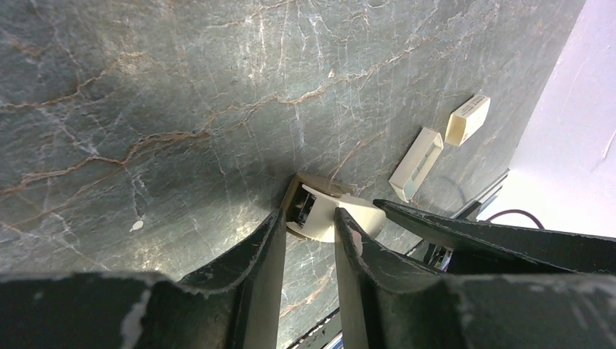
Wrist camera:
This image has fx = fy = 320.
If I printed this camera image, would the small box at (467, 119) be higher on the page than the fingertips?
Yes.
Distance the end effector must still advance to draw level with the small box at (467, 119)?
13.6 cm.
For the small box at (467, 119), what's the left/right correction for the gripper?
About 14.2 cm to the right.
